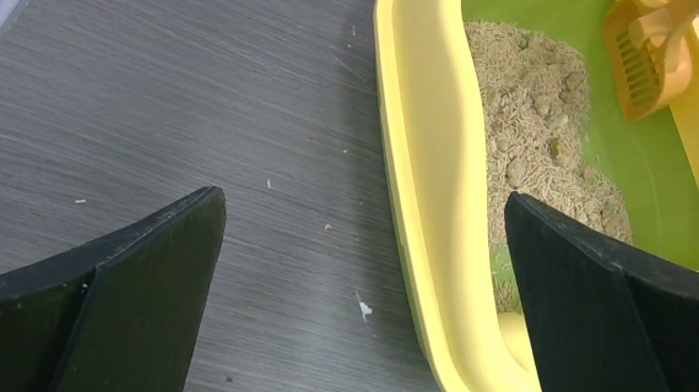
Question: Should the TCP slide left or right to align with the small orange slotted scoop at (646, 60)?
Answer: right

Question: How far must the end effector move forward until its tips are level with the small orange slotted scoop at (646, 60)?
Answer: 9.1 inches

